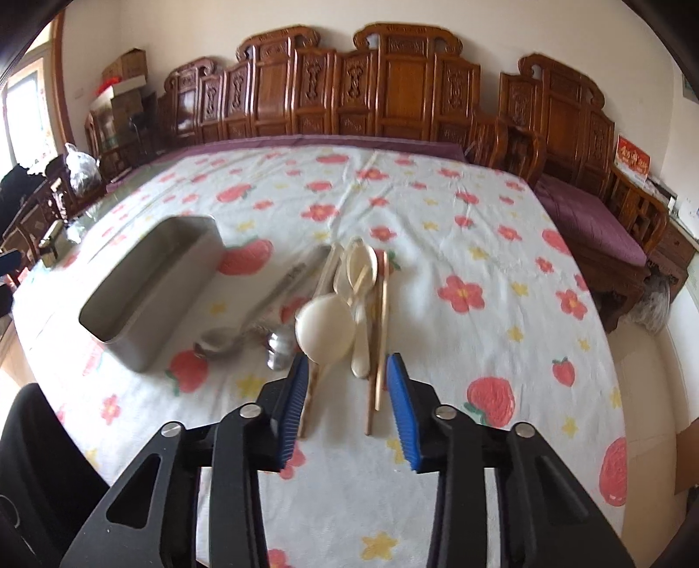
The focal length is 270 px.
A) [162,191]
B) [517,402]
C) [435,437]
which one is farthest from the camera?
[162,191]

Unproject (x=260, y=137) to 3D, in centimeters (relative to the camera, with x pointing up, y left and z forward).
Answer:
(87.7, 48.8, 125.6)

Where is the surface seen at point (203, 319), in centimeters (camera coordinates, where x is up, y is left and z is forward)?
(-2.6, 15.6, 26.1)

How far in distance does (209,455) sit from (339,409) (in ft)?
0.483

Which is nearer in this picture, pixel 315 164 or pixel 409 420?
pixel 409 420

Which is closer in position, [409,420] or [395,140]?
[409,420]

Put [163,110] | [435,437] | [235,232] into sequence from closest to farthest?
1. [435,437]
2. [235,232]
3. [163,110]

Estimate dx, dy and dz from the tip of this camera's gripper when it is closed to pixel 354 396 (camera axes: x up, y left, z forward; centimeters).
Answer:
(-4.5, -0.4, 7.7)

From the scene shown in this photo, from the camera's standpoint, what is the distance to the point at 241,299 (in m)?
0.279

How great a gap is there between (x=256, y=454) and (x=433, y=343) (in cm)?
20.5

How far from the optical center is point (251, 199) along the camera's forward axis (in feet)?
1.465

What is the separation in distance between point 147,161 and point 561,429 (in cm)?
215.1

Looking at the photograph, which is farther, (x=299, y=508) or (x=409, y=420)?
(x=299, y=508)

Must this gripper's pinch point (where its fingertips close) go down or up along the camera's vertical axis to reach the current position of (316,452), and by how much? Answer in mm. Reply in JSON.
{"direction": "down", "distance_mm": 80}

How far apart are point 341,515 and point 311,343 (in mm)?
137

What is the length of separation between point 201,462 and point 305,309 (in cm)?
16.9

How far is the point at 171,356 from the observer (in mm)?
227

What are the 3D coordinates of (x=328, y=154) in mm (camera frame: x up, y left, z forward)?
(349, 49, 605)

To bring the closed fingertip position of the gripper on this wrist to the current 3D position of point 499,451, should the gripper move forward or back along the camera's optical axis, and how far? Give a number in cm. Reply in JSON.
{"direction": "back", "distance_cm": 6.9}

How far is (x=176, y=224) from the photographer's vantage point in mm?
328

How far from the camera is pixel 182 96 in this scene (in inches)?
46.75

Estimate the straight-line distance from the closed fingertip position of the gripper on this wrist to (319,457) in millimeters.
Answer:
96

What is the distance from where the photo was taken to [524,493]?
41 millimetres

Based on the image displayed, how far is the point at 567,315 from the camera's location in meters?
0.253

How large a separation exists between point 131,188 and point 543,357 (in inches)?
43.02

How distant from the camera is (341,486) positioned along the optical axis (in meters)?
0.156

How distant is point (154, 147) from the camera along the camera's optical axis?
137.2 cm
